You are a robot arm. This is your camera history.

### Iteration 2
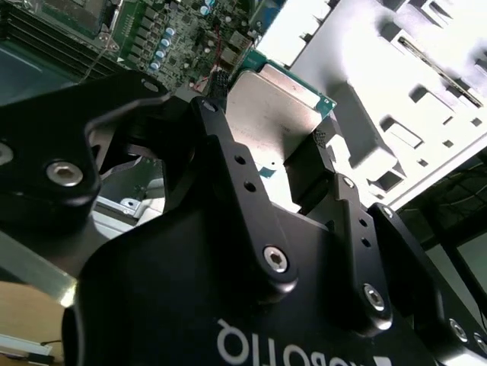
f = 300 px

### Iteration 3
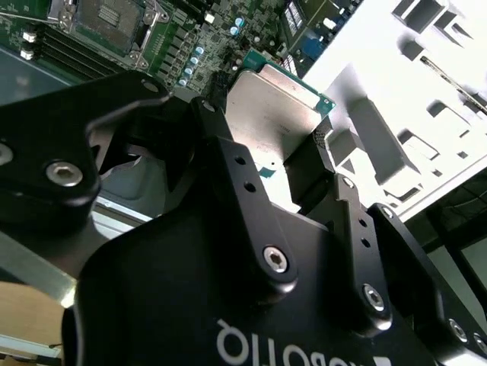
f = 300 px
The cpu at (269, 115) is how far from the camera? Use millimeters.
about 147 mm

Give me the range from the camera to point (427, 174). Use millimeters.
about 447 mm

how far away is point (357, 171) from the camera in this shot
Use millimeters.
about 434 mm

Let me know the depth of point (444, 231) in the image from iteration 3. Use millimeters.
about 1558 mm

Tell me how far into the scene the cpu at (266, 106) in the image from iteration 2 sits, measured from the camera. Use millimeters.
about 146 mm

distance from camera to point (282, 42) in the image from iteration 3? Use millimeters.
about 308 mm

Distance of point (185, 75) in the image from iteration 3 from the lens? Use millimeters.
about 338 mm

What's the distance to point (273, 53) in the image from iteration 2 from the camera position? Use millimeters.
about 328 mm

